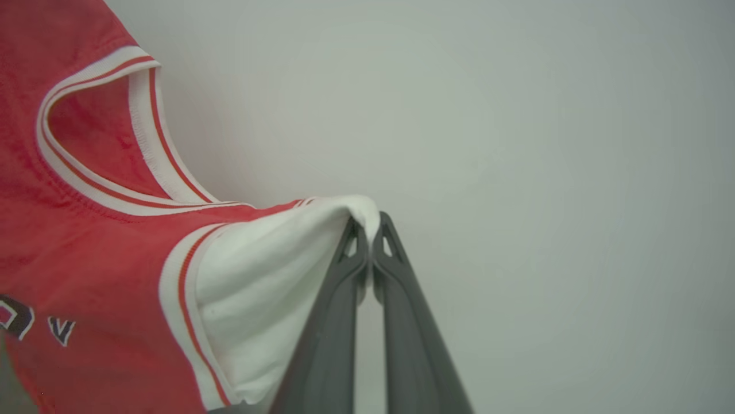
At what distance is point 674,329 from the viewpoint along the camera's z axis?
270 millimetres

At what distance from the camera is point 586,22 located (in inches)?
8.22

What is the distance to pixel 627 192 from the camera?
0.792 feet

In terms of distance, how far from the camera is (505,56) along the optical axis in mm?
220

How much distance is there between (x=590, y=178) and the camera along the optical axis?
0.791 ft

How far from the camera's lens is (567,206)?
25.1 cm

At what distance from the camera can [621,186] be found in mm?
240

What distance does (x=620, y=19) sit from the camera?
0.205 meters
